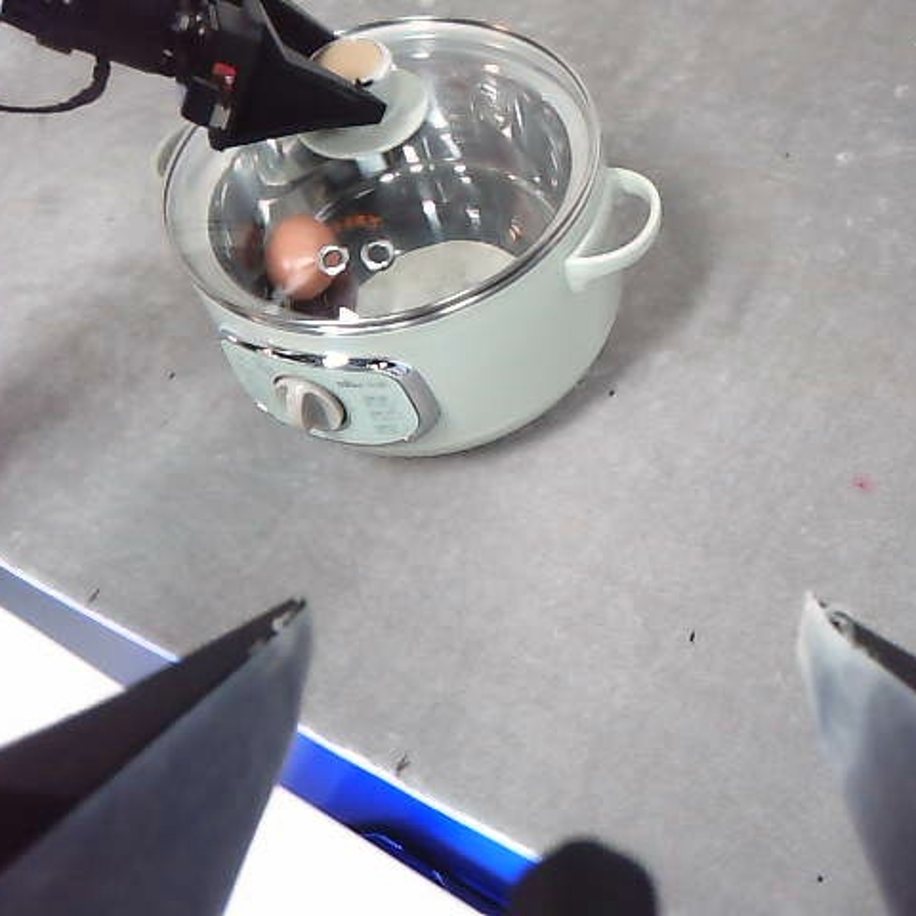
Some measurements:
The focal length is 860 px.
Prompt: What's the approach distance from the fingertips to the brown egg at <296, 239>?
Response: about 0.410m

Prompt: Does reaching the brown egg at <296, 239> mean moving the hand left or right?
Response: left

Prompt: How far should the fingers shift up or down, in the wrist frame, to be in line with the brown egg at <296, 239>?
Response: 0.008m up

